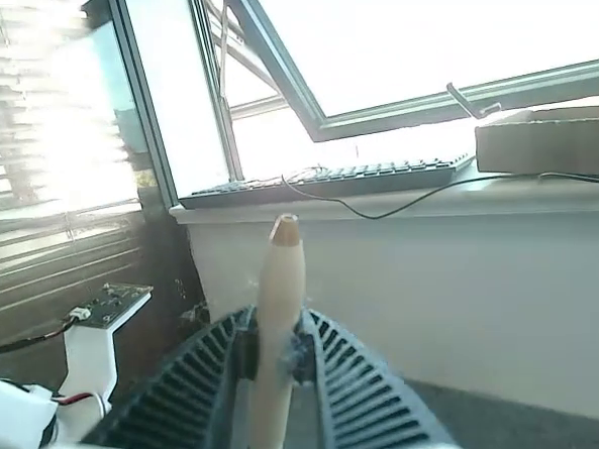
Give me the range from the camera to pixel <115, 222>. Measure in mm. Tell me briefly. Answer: Roughly 781 mm.
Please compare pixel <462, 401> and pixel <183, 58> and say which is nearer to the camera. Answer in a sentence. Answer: Pixel <462, 401> is nearer.
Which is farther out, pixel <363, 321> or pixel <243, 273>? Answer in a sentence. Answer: Pixel <243, 273> sits farther back.
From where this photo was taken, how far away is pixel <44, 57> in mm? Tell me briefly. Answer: Estimated at 707 mm.
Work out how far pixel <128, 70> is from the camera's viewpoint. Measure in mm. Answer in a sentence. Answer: I'd say 799 mm.
